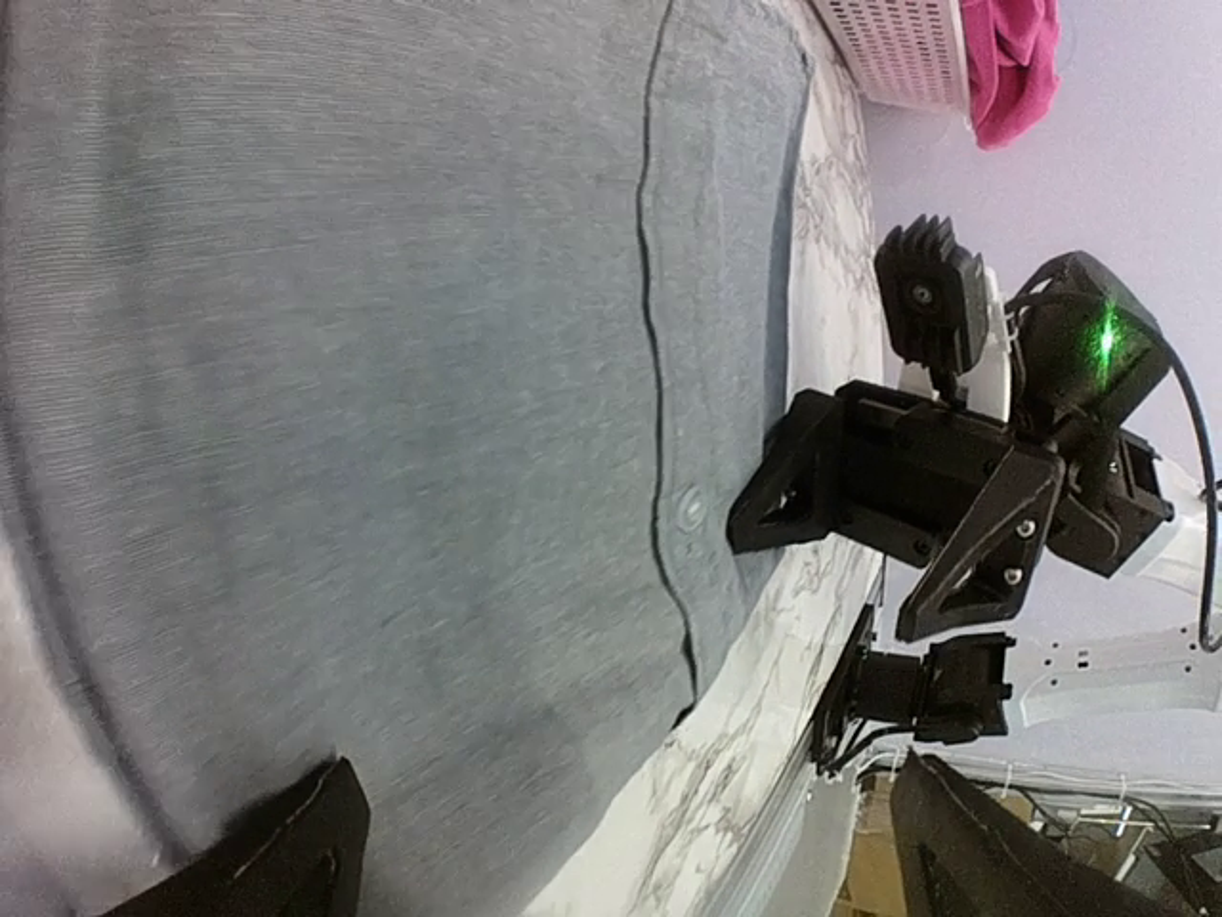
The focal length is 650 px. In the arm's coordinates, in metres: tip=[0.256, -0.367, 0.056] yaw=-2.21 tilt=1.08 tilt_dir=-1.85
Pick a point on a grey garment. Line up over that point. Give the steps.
Grey garment: pixel (384, 430)
Spot straight below the gripper: (438, 736)
Gap right in the image ≈ -0.006 m
Gap up in the image ≈ 0.059 m
Image right, in the arm's axes = (cos(yaw), sin(yaw)) = (cos(-2.21), sin(-2.21)) = (-0.597, -0.803)
Image up, in the arm's axes = (-sin(yaw), cos(yaw)) = (0.803, -0.597)
Move = gap right * image right + gap up * image up = -0.006 * (-0.597, -0.803) + 0.059 * (0.803, -0.597) = (0.051, -0.030) m
New position = tip + move = (0.256, -0.367) + (0.051, -0.030) = (0.307, -0.397) m
Distance to move = sqrt(0.051^2 + (-0.030)^2) = 0.059 m
Lined up to begin with (within 0.02 m)? 0.059 >= 0.02, so no
